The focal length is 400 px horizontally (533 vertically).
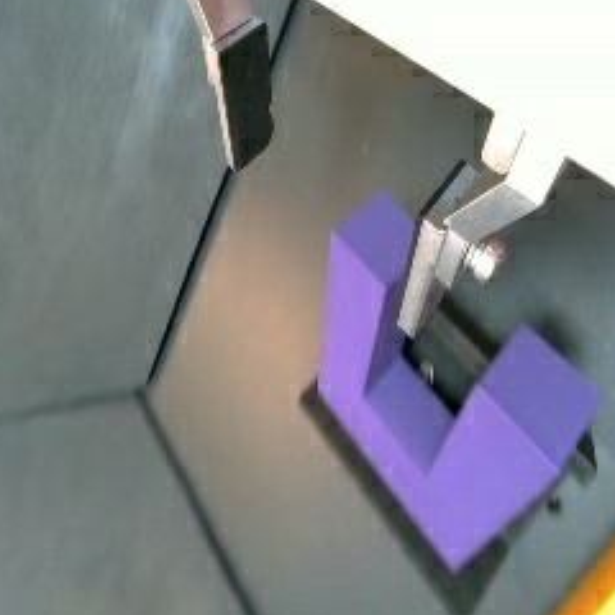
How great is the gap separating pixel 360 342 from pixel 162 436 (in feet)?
0.858

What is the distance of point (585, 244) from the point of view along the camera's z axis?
19.3cm

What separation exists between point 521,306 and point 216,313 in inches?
8.84

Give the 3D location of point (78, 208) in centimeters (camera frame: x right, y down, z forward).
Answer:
(-18.6, -6.0, 31.9)

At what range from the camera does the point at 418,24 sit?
0.067 m

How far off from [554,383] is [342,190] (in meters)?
0.165

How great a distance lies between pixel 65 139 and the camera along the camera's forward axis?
302mm

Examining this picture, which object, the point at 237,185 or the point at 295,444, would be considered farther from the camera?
the point at 237,185

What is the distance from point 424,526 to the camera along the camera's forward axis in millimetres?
203

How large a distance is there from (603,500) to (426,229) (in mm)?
160

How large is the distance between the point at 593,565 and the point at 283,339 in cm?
19.9

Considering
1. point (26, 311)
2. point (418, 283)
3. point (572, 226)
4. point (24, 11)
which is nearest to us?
point (418, 283)

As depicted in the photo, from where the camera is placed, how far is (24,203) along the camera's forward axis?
31.6 cm

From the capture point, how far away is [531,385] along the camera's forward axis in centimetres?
13.3

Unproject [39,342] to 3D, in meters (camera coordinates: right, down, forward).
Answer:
(-0.241, 0.023, 0.355)

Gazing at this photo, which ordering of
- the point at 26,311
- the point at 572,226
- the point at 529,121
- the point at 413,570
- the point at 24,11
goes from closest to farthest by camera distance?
the point at 529,121, the point at 572,226, the point at 413,570, the point at 24,11, the point at 26,311

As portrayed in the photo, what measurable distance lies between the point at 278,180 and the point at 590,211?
0.633 feet

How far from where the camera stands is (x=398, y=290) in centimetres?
16.1

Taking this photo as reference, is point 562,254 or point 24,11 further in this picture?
point 24,11

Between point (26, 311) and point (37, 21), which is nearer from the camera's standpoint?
point (37, 21)

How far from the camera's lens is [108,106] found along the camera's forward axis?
296mm

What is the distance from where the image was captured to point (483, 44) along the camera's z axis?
0.201ft

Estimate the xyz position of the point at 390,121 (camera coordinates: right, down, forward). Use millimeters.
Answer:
(52, -87, 248)
